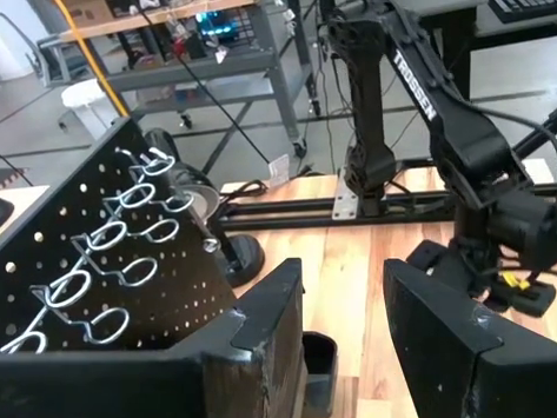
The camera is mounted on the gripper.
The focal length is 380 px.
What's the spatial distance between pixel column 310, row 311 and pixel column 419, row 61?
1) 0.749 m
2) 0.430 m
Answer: 2
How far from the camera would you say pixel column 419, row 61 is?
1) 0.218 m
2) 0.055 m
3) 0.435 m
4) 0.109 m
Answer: 3
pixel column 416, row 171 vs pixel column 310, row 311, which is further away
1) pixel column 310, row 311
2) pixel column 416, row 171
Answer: 2
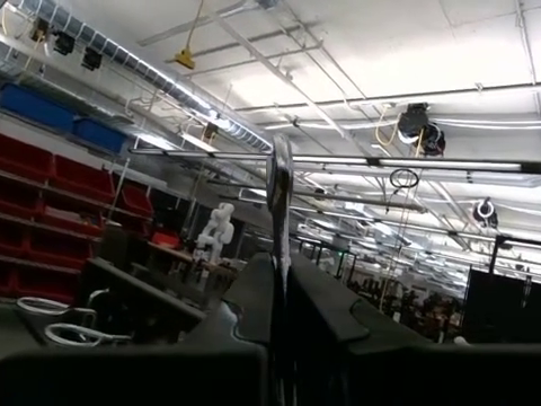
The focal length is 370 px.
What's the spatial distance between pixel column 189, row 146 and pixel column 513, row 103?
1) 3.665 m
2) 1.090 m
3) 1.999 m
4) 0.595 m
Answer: 1
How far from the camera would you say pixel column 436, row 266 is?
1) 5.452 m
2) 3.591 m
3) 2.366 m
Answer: 1
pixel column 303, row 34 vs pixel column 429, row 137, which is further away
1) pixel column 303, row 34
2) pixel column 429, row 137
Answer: 2
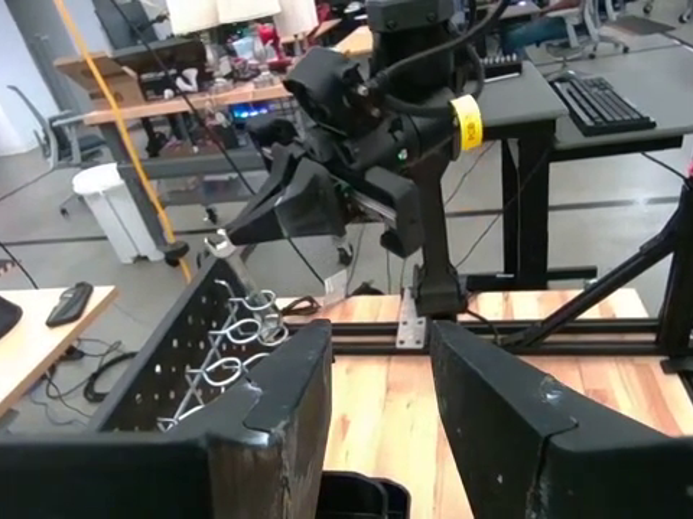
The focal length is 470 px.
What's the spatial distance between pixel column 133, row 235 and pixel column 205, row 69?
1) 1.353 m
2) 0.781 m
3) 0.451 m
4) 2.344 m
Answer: 1
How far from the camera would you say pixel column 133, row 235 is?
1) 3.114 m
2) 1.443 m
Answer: 1
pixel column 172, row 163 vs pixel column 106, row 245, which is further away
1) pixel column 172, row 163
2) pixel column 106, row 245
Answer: 2
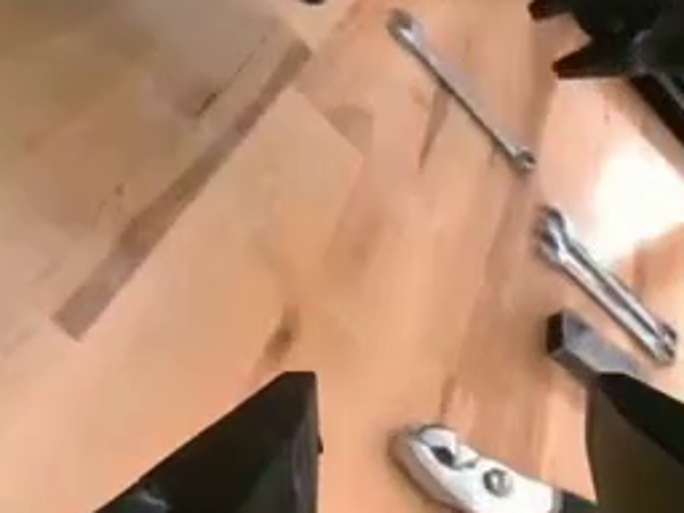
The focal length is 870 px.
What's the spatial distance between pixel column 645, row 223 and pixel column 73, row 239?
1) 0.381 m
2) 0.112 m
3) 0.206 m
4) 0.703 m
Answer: 1
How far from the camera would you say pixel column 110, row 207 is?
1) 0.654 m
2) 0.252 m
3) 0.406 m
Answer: 2
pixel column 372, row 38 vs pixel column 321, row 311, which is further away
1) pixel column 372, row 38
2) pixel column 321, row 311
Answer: 1
